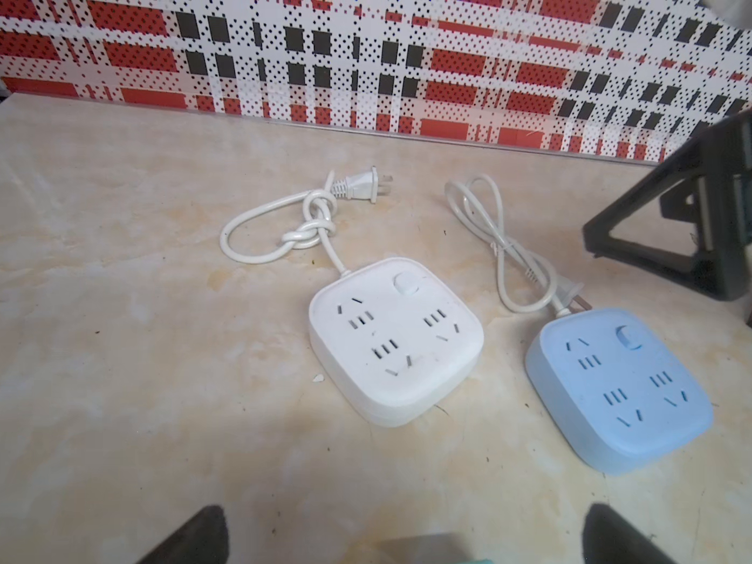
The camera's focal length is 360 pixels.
I need the approach-axis distance from the fingertips to the plug at [366, 185]. Use centimetres. Answer: 29.5 cm.
How much should the claw move across and up or down to aim at the plug at [366, 185] in centimetres? Answer: Left by 3.1 cm, up by 4.0 cm.
